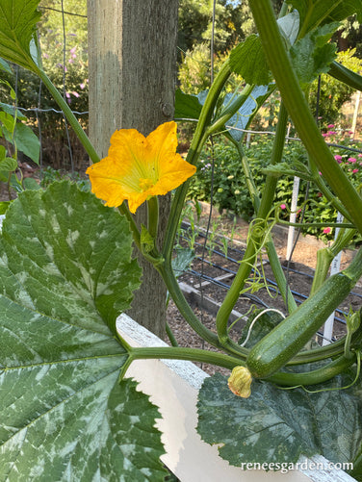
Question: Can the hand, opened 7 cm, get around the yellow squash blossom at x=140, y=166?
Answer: No

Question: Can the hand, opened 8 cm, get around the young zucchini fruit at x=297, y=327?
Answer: Yes

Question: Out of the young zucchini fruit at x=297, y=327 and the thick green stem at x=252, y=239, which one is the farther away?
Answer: thick green stem

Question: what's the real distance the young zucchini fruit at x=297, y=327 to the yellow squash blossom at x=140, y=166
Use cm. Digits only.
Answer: 25.1

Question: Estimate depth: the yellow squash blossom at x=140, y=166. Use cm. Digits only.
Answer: 72.3

